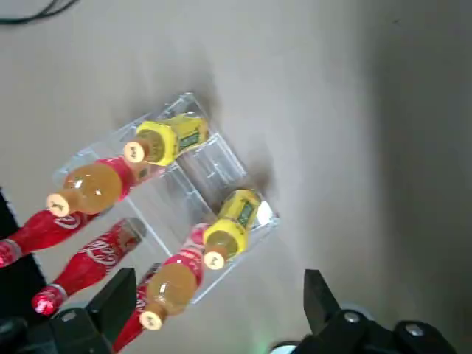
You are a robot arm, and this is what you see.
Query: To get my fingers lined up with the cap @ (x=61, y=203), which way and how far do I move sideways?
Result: Estimate: 0.196 m left.
